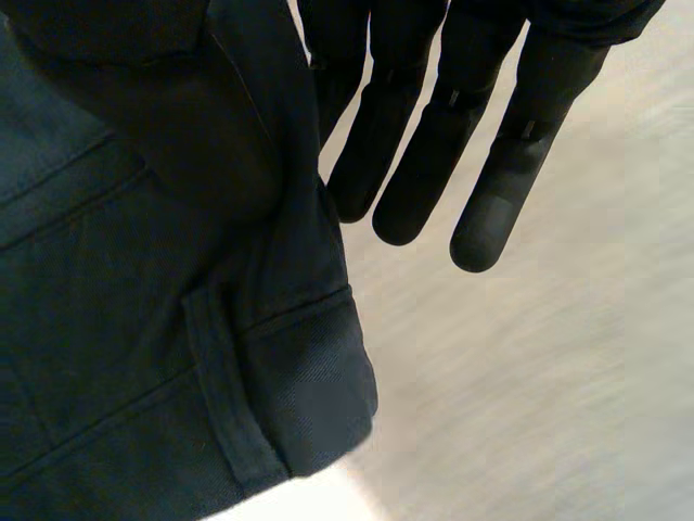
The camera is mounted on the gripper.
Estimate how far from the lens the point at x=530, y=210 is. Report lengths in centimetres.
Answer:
53.3 centimetres
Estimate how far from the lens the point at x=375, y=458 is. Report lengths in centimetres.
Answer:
59.2 centimetres
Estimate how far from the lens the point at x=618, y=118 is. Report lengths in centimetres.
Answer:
50.4 centimetres
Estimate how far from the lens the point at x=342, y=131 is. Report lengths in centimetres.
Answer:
60.2 centimetres
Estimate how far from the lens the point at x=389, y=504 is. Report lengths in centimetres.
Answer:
58.8 centimetres
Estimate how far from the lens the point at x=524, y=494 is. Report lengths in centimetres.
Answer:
53.9 centimetres
